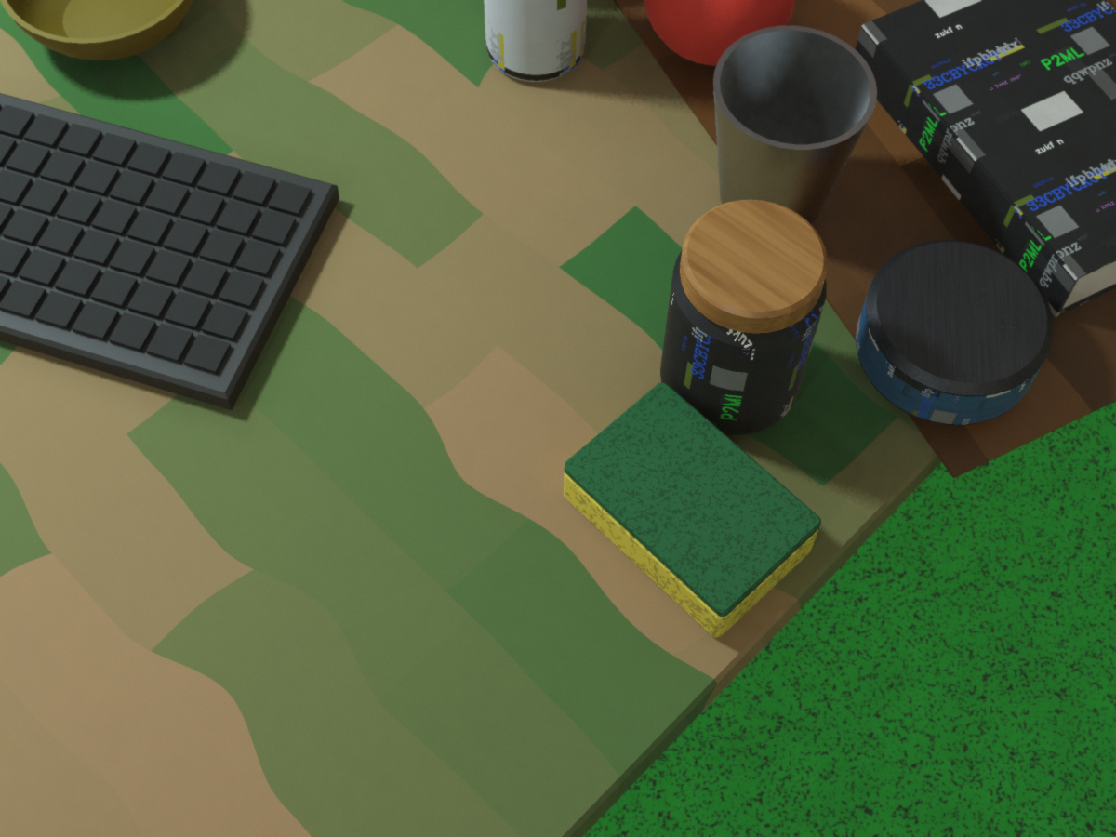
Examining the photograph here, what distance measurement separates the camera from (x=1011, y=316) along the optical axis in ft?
2.207

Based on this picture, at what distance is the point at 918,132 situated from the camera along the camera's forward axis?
758 millimetres

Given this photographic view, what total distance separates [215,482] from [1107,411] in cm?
129.9

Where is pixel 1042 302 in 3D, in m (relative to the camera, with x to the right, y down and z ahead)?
(0.221, -0.053, 0.677)

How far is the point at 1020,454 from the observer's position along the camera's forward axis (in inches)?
65.95

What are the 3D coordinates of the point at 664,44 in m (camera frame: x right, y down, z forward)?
(0.057, -0.201, 0.799)

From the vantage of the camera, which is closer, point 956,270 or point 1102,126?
point 956,270

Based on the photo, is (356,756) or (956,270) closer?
(356,756)

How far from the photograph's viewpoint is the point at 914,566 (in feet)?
5.268

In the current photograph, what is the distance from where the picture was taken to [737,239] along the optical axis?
0.614 m

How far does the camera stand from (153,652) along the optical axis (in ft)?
2.064

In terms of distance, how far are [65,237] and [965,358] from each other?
426 mm

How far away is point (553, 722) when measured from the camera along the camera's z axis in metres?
0.616

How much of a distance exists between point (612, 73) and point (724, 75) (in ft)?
0.374

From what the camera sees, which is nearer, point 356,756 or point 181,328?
point 356,756

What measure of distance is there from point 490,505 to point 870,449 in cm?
17.6

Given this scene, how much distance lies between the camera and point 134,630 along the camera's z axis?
63.4 cm
